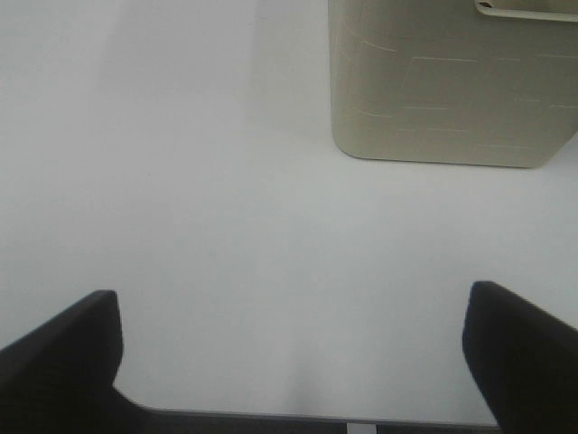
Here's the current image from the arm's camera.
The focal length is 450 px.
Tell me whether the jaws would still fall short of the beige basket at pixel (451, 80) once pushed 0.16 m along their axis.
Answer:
Yes.
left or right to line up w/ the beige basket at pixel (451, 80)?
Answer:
right
